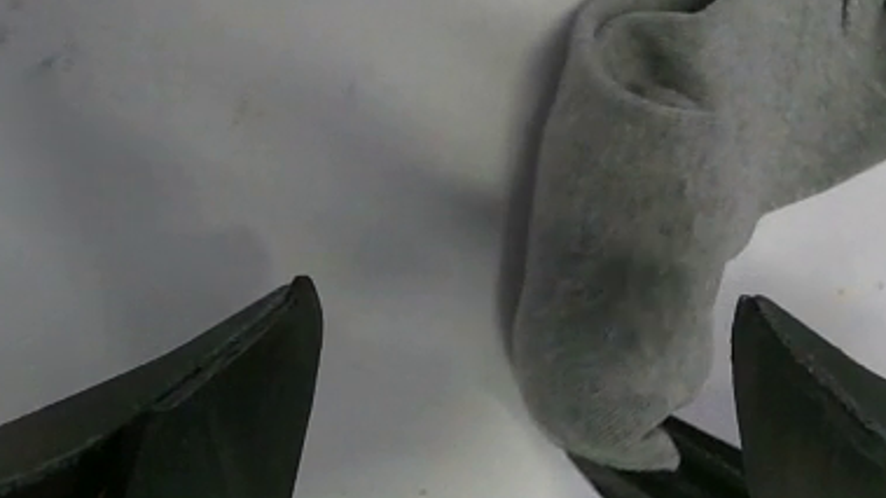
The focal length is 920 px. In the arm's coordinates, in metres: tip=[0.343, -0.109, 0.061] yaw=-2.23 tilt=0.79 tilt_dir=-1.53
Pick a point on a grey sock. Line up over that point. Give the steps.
Grey sock: pixel (753, 150)
Going straight down, the gripper lands at: (382, 209)
Error right in the picture ≈ 0.081 m
Error up in the picture ≈ 0.003 m
Picture right, in the arm's axes = (cos(yaw), sin(yaw)) = (cos(-2.23), sin(-2.23)) = (-0.612, -0.790)
Picture up, in the arm's axes = (-sin(yaw), cos(yaw)) = (0.790, -0.612)
Move = error right × picture right + error up × picture up = 0.081 × (-0.612, -0.790) + 0.003 × (0.790, -0.612) = (-0.047, -0.066) m
Goal = tip + move = (0.343, -0.109) + (-0.047, -0.066) = (0.296, -0.175) m
Length of the move = √((-0.047)² + (-0.066)²) = 0.081 m
Lined up to begin with (within 0.02 m)? 0.081 ≥ 0.02, so no
